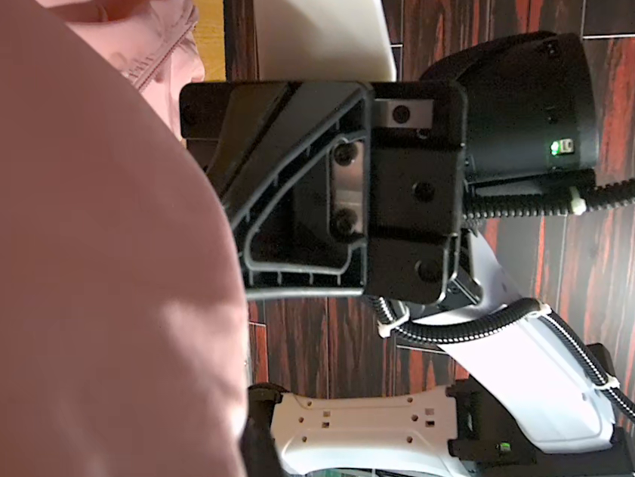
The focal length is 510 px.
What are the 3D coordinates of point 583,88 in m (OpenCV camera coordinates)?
(0.103, -0.058, 0.219)

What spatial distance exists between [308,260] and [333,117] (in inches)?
1.61

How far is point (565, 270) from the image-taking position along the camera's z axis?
2.700ft

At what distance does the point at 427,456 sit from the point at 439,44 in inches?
19.68

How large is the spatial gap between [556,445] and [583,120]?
30.2 cm

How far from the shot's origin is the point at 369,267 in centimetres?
17.2

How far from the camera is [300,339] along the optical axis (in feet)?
3.007

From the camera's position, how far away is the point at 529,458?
467 mm

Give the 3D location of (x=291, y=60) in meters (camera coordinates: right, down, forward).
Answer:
(-0.010, -0.060, 0.179)

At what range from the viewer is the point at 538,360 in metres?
0.376

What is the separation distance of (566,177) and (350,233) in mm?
112

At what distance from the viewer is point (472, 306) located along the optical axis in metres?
0.317

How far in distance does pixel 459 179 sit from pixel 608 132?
0.673 metres

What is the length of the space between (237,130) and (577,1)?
2.331 ft

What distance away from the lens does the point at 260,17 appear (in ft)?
0.566

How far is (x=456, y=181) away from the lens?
17.3 centimetres

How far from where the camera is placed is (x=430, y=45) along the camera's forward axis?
73.9 centimetres

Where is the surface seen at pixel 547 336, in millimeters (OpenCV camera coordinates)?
(140, 54, 365)

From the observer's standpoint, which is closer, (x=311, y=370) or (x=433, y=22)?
(x=433, y=22)
